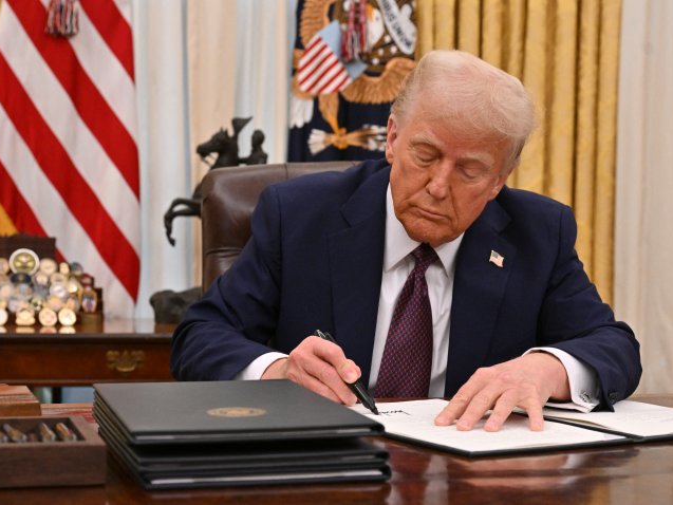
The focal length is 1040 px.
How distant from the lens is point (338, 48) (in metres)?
4.25

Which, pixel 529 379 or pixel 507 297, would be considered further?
pixel 507 297

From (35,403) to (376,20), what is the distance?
126 inches

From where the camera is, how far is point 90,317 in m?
3.68

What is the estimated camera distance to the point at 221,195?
2.66m

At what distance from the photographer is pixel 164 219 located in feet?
13.2

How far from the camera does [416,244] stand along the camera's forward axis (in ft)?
7.16

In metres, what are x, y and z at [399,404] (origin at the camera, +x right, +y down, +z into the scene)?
(0.10, 0.25, 1.72)

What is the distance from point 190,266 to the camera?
4269 millimetres

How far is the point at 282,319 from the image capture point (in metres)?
2.24

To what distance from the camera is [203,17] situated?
4220 mm

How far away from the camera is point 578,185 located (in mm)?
4332

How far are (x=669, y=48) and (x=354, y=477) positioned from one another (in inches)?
135

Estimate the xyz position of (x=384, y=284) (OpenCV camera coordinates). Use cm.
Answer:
(10, 7, 218)

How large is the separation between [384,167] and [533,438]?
1096mm

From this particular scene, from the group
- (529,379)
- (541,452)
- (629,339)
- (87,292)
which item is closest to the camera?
(541,452)

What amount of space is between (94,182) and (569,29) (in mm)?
2035

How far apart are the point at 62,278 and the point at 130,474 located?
2653mm

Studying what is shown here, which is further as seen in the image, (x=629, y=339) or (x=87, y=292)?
(x=87, y=292)

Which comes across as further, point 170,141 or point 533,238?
point 170,141

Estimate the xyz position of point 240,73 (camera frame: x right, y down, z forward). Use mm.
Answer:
(-403, -750, 4340)

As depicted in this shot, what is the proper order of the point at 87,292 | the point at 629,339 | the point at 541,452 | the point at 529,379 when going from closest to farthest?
the point at 541,452
the point at 529,379
the point at 629,339
the point at 87,292

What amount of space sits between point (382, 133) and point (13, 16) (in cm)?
153
